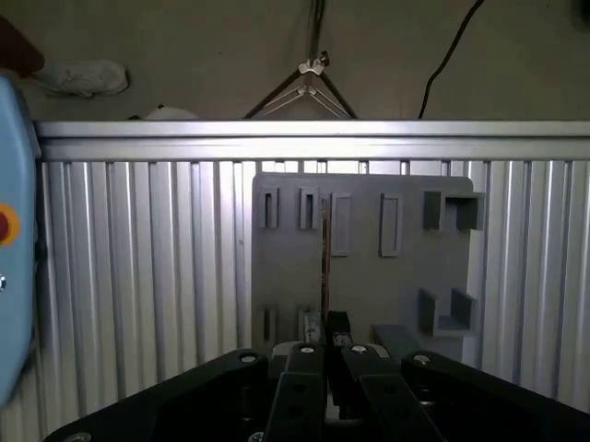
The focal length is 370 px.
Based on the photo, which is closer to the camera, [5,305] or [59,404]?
[5,305]

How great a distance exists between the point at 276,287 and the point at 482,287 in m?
0.20

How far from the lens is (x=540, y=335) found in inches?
14.22

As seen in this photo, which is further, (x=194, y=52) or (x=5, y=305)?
(x=194, y=52)

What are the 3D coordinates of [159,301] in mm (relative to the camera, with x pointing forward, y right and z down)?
(352, -131, 74)

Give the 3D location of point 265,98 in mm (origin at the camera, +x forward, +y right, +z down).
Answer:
(931, -76, -323)

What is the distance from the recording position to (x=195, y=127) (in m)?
0.34

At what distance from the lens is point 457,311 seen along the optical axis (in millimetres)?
337

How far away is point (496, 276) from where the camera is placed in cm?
35.6

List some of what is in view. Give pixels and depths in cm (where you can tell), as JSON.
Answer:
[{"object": "ram", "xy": [324, 250]}, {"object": "grey tray", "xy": [369, 286], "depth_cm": 34.6}]

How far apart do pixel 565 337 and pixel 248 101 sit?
37.70 inches

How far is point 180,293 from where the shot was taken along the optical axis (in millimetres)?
351

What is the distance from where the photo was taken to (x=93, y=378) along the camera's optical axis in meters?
0.35

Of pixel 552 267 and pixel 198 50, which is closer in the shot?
pixel 552 267

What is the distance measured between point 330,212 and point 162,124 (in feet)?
0.57

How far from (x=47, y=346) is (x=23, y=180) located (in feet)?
0.54

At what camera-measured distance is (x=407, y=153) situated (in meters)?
0.34

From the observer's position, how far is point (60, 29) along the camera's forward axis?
1066 mm
